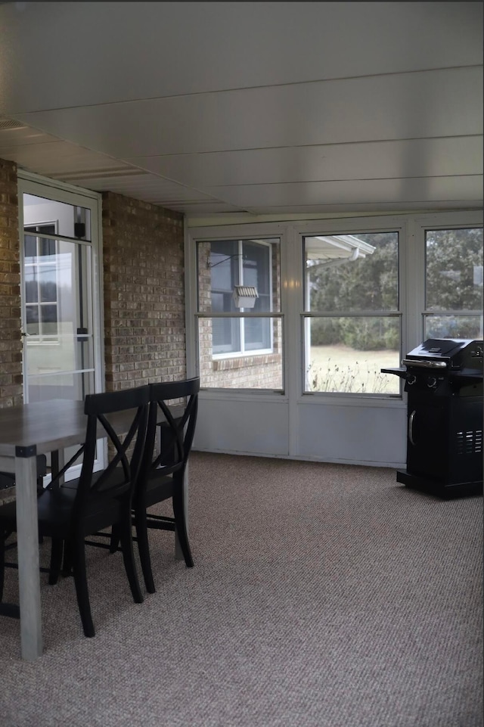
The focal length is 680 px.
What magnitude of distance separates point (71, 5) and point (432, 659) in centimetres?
278

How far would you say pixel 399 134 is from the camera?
360 centimetres

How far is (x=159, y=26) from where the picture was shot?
90.7 inches

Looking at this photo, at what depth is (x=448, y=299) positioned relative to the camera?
6.07 metres

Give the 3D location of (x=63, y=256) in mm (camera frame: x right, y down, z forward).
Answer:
(-1431, -863, 5426)

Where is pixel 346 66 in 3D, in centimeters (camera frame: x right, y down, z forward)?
(41, -116, 265)

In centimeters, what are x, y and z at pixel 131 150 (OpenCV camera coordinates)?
(-66, -127, 403)

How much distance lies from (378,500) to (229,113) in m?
3.15

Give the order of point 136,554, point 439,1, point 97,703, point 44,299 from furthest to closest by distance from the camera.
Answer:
1. point 44,299
2. point 136,554
3. point 97,703
4. point 439,1

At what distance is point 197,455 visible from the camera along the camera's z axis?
22.4 feet

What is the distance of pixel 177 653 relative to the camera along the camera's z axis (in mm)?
2820

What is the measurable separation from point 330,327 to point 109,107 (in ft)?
12.3

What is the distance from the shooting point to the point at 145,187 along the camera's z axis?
5617mm

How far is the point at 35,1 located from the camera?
2.18 m

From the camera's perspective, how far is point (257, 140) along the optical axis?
3.76 metres

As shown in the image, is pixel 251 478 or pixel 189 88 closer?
pixel 189 88

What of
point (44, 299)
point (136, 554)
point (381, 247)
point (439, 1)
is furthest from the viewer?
point (381, 247)

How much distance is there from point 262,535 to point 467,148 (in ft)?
8.73

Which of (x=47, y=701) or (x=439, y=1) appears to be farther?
(x=47, y=701)

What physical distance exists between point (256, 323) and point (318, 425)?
3.94ft

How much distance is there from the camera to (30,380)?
5.10m

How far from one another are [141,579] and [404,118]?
275 cm
